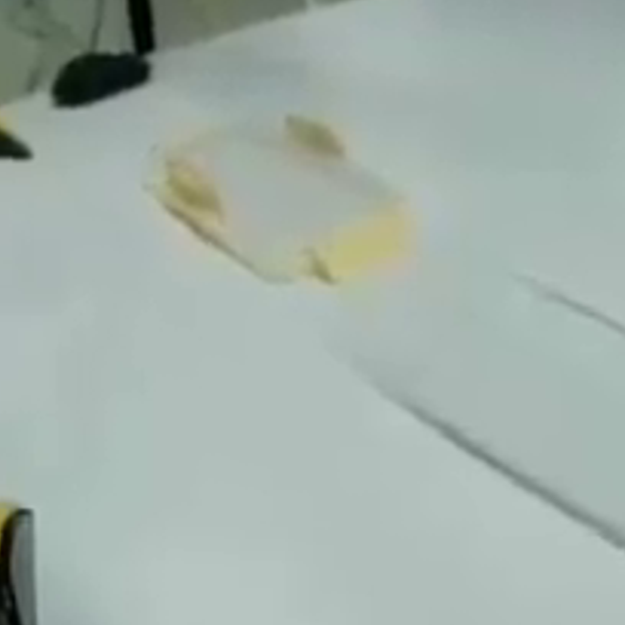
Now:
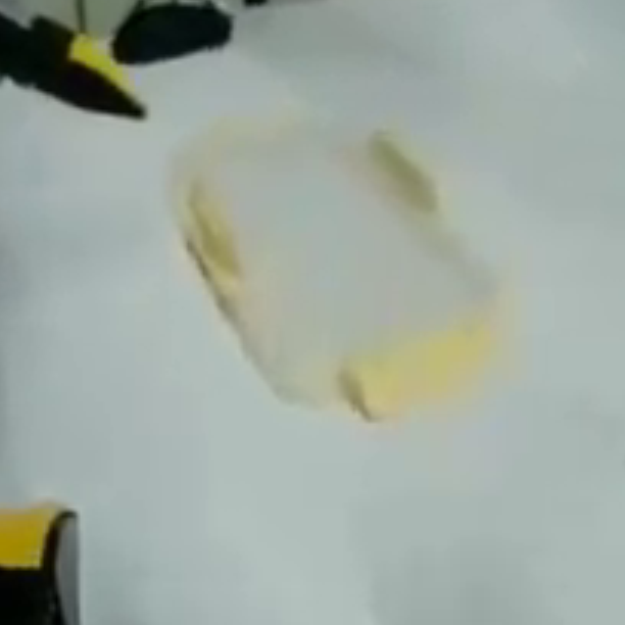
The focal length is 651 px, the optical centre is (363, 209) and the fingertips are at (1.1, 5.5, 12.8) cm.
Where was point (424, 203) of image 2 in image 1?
[334, 151]
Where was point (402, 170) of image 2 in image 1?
[314, 133]
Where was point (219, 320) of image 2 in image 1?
[204, 247]
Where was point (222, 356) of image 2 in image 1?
[212, 267]
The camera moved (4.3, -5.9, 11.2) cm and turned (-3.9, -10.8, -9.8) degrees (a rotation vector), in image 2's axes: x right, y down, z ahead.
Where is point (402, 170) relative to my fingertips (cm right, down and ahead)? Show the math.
In image 1: (314, 133)
Lens distortion: small
With the camera's turn undone = (314, 133) rotated by (3.9, 10.8, 9.8) degrees = (454, 90)
Parallax in y = 90 - 170 = -80 px
Pixels from centre = 90 - 209 = -119 px
Depth = (focal length * move down - pixels from centre * move ahead) / parallax = (651 * (-5.9) - (-119) * 11.2) / (-80) = (-3840.9 - (-1332.8)) / (-80) = -2508.1 / (-80) = 31.4 cm
Right of the camera = (x - centre x) * depth / focal length = (402 - 363) * 31.4 / 651 = 1.9 cm
Down from the camera = (y - centre y) * depth / focal length = (170 - 209) * 31.4 / 651 = -1.9 cm
Offset = (right, down, depth) - fingertips = (1.9, -1.9, 31.4) - (1.1, 5.5, 12.8) = (0.8, -7.4, 18.6) cm
Would the fingertips close on that exact spot? no
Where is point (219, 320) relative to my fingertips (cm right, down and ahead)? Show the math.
In image 1: (204, 247)
Lens distortion: small
With the camera's turn undone = (204, 247) rotated by (3.9, 10.8, 9.8) degrees = (329, 186)
Parallax in y = 186 - 320 = -134 px
Pixels from centre = 186 - 209 = -23 px
Depth = (focal length * move down - pixels from centre * move ahead) / parallax = (651 * (-5.9) - (-23) * 11.2) / (-134) = (-3840.9 - (-257.6)) / (-134) = -3583.3 / (-134) = 26.7 cm
Right of the camera ~ -6.1 cm
Down from the camera ~ 4.7 cm
Offset = (right, down, depth) - fingertips = (-6.1, 4.7, 26.7) - (1.1, 5.5, 12.8) = (-7.2, -0.8, 13.9) cm
Would the fingertips close on that exact spot? no
